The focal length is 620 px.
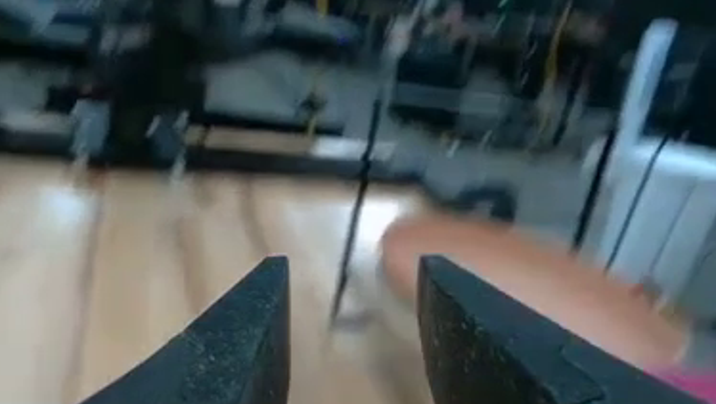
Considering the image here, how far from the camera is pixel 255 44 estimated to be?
55.5cm

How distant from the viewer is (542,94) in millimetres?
4260

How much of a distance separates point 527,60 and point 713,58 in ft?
3.494

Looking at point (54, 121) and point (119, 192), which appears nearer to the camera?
point (119, 192)

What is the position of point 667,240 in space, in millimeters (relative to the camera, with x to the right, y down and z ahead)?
(1293, 157, 2735)

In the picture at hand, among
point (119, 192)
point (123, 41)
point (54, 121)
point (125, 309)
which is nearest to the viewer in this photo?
point (125, 309)

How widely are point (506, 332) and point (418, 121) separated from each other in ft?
14.760

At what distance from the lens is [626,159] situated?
283.0cm

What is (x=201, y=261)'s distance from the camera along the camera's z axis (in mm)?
535

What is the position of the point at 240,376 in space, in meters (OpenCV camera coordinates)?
(-0.012, 0.018, 0.064)

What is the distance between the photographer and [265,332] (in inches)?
2.96

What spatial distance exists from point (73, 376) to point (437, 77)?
4.249 m

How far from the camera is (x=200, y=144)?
776mm

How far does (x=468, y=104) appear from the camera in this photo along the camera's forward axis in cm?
442.0

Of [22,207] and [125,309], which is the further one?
[22,207]

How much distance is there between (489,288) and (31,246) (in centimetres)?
49.2

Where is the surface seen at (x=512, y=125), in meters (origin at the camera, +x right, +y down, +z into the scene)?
(1.051, -0.532, 4.367)

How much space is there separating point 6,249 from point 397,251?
31.5cm

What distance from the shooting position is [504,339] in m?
0.077

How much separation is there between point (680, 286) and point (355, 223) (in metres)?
2.750

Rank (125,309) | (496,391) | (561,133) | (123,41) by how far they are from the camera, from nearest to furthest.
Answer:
(496,391)
(125,309)
(123,41)
(561,133)

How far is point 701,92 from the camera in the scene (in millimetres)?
3905

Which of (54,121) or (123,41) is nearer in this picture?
(123,41)
